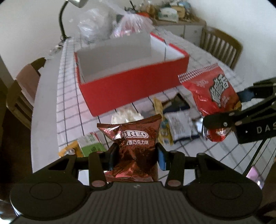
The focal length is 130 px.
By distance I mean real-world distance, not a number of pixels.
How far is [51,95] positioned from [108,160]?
425 millimetres

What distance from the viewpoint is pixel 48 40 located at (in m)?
0.74

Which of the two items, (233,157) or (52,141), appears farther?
(52,141)

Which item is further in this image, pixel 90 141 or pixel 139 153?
pixel 90 141

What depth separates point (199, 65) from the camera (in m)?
0.45

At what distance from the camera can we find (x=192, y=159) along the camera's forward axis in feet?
0.29

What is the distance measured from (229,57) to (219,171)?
1.24 meters

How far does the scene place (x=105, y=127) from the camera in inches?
6.16

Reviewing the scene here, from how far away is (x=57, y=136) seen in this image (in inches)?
11.39

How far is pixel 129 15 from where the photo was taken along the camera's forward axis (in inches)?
20.69

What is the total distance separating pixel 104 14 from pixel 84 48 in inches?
16.74

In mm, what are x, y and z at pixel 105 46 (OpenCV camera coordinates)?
(-106, -232, 386)

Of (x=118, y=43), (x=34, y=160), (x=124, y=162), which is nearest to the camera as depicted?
(x=124, y=162)

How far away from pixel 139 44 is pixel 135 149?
0.42m

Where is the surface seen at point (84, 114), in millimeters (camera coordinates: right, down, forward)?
(-140, 0, 328)

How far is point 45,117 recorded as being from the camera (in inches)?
13.15

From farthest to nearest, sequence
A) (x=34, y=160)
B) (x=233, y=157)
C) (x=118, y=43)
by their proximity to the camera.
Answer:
(x=118, y=43), (x=34, y=160), (x=233, y=157)

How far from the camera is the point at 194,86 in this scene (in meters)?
0.15

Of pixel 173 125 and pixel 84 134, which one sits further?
pixel 84 134

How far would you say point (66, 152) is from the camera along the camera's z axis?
24.1cm

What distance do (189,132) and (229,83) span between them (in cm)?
13.5

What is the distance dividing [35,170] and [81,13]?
109.0cm

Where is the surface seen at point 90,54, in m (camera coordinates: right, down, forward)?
(-0.154, -0.205, 0.381)
